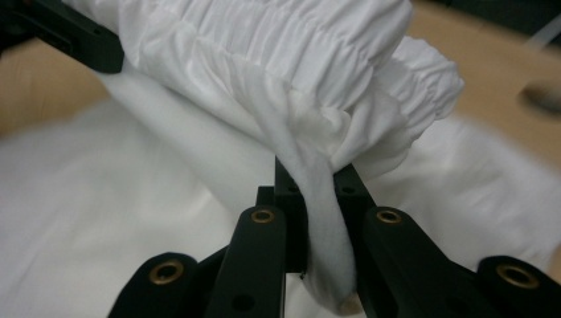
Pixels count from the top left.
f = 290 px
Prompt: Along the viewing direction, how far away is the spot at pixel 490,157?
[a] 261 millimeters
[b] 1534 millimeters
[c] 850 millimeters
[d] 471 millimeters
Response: a

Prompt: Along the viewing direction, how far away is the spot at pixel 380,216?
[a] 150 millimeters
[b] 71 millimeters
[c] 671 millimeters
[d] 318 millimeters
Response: b

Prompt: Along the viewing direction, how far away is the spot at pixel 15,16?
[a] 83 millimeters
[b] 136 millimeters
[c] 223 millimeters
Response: b

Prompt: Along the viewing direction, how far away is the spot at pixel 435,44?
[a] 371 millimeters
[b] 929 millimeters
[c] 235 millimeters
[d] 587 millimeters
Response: a

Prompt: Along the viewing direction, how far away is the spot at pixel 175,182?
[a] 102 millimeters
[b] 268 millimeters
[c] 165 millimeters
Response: b

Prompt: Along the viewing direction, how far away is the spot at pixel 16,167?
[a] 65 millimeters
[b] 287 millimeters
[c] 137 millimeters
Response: b

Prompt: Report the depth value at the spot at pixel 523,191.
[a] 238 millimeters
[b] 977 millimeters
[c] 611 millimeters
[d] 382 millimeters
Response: a

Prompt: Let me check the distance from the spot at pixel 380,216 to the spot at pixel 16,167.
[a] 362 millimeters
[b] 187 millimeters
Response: a

